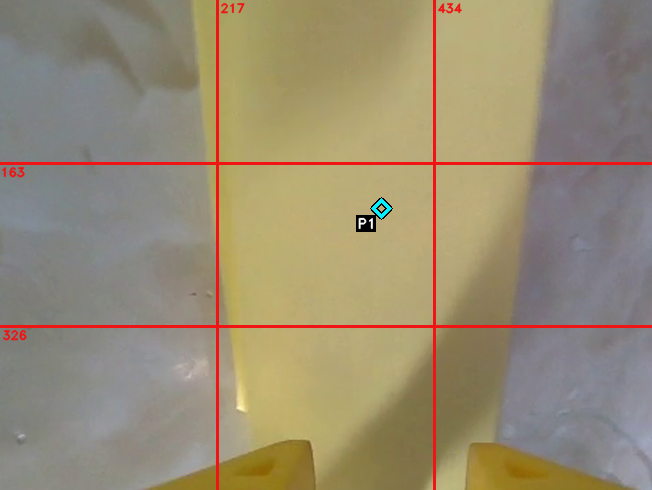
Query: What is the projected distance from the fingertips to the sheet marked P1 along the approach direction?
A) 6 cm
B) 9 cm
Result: A
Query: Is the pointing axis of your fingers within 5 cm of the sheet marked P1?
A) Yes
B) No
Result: A
